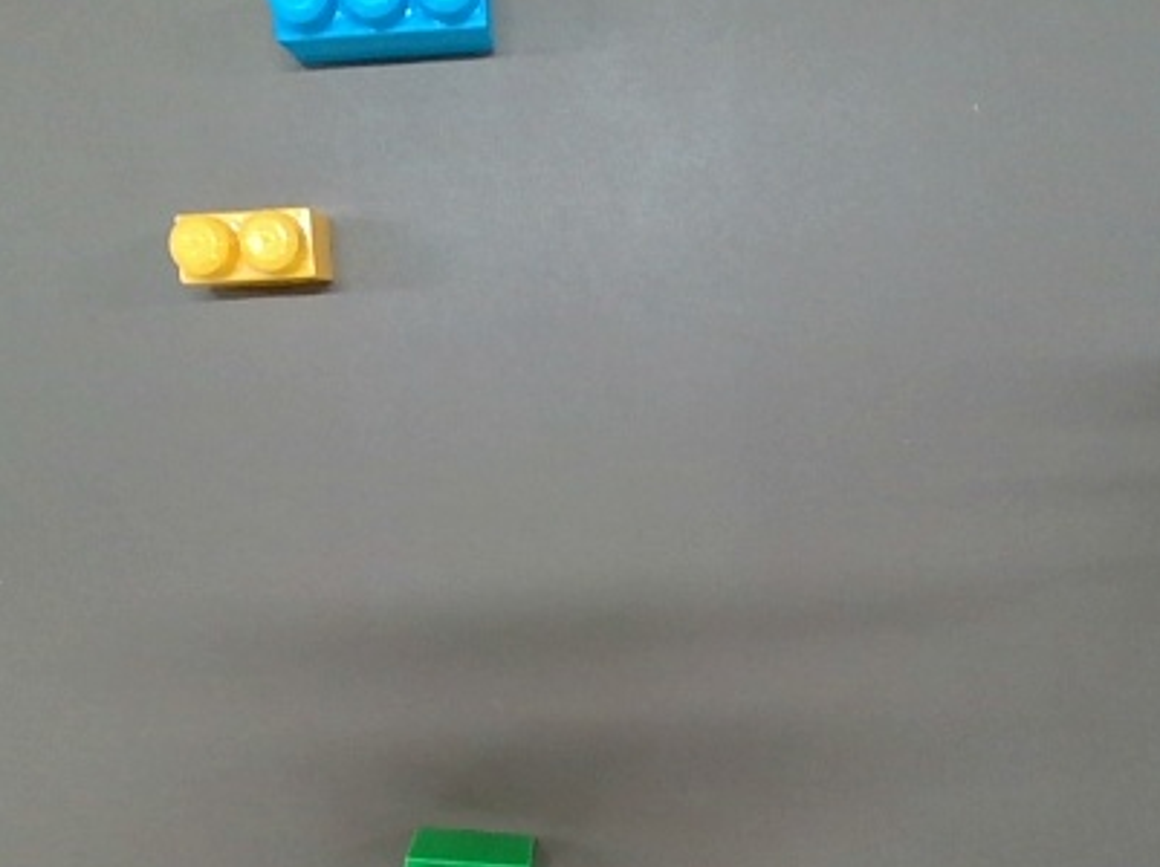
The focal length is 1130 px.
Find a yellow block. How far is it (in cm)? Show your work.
Position in the image: (218, 247)
Edges: (172, 253), (328, 245)
Size in pixels = √((328 − 172)² + (253 − 245)²) = 156 px
Physical size ≈ 6.9 cm
Distance = focal length × physical size ÷ size in pixels = 1130 × 6.9 ÷ 156 = 50.0 cm
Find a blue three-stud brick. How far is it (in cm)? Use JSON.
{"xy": [371, 7], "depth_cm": 47.8}
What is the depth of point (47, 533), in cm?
57.1
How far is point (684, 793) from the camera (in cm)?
58.4
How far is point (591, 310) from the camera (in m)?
0.547
